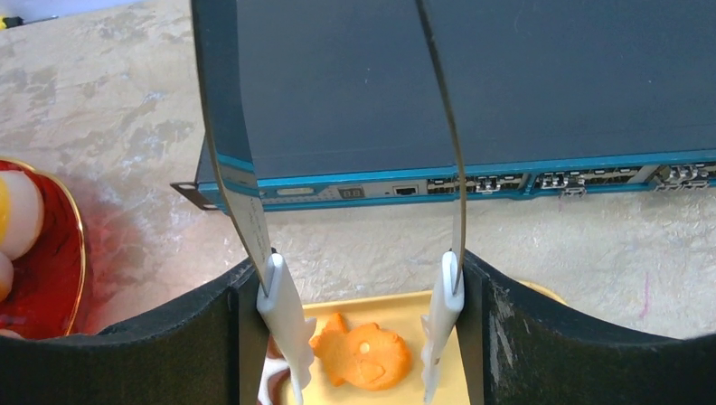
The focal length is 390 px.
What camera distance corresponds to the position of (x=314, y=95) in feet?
0.89

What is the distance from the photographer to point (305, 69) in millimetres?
284

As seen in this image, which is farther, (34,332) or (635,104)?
(34,332)

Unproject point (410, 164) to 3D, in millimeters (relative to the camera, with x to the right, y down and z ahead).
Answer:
(32, -22, 235)

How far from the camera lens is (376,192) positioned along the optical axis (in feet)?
0.84

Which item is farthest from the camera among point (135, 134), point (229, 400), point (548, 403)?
point (135, 134)

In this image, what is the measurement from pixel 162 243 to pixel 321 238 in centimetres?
12.2

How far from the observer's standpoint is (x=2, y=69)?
0.42 metres

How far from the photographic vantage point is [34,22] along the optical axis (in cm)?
45.3

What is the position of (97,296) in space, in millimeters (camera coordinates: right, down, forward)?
(-188, 68, 283)

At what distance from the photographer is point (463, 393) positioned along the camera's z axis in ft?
0.69

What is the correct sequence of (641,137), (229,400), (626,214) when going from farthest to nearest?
(626,214) → (641,137) → (229,400)

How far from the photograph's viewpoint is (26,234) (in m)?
0.28

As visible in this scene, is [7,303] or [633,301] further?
[7,303]

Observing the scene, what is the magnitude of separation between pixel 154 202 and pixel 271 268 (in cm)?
23.8

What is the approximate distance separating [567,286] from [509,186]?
69 millimetres

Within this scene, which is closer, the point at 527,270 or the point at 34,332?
the point at 527,270

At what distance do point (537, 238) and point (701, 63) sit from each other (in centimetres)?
14.1

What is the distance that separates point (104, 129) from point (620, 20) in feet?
1.36

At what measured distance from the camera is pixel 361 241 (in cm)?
26.5

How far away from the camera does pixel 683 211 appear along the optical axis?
0.23 metres

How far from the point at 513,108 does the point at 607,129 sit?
0.05 m

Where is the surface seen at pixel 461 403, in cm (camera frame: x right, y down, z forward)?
(5.7, 11.0, 20.9)
